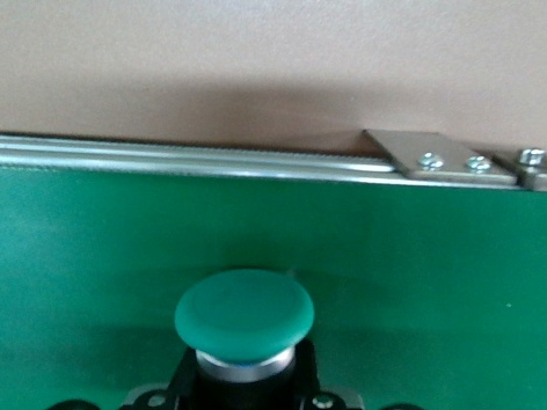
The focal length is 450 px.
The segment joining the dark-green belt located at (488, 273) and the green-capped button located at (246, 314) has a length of 78 millimeters.
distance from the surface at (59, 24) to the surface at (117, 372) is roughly 139 millimeters
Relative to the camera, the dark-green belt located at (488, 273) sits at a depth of 140 millimeters.
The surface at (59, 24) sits 185 millimeters from the camera.
